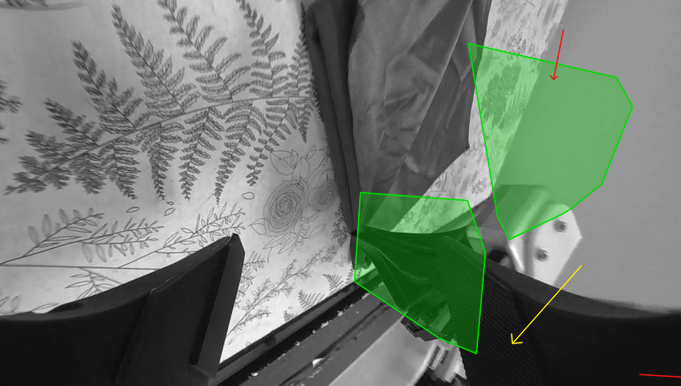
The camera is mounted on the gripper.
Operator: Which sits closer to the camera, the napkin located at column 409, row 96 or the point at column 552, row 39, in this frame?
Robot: That's the napkin located at column 409, row 96.
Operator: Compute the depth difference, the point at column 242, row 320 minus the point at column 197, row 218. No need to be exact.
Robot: The gap is 0.06 m.
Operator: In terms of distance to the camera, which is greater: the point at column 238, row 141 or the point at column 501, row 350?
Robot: The point at column 238, row 141 is further.
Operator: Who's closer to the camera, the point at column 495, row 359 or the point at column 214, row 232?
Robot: Pretty sure it's the point at column 495, row 359.
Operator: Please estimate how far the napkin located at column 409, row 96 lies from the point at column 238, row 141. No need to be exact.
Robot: Around 0.16 m.
